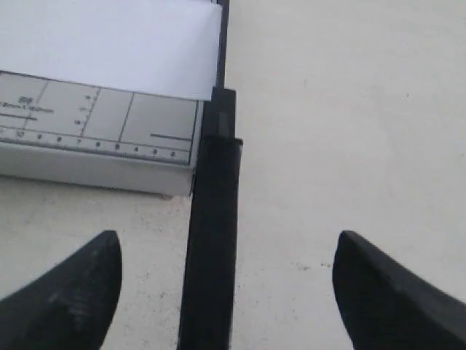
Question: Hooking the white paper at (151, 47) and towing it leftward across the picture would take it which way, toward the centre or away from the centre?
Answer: Away from the centre

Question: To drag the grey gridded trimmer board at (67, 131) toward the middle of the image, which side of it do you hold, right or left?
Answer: Right

